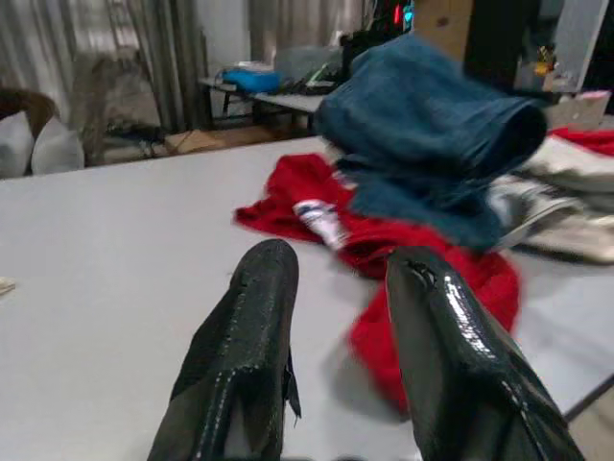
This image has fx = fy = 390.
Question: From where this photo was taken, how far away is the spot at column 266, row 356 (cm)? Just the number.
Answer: 6.1

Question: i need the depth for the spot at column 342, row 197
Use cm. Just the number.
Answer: 42.9

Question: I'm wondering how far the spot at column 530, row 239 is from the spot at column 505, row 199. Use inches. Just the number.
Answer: 1.8

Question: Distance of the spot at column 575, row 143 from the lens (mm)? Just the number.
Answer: 599

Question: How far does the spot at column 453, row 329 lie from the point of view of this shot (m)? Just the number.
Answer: 0.065

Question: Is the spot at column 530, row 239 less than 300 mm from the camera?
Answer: no

